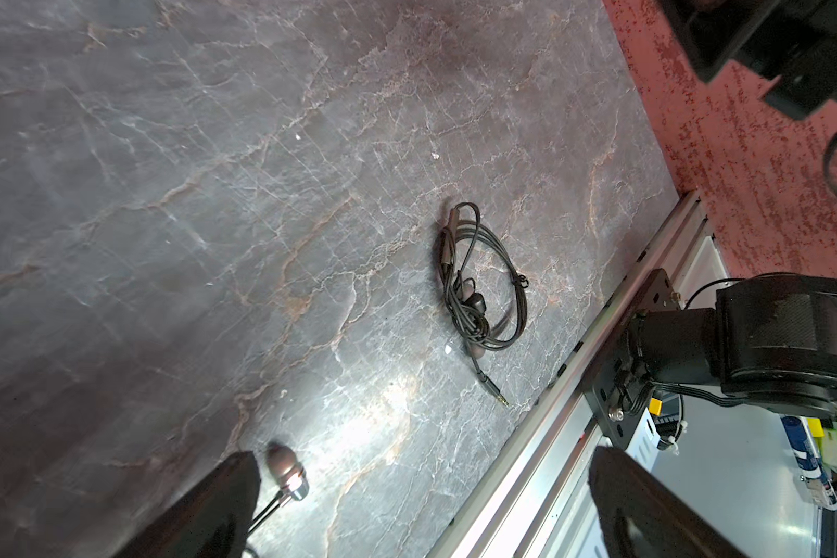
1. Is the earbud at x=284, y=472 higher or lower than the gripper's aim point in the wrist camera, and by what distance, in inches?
2.6 down
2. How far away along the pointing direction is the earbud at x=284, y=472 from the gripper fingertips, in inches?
1.7
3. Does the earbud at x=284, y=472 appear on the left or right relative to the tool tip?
left
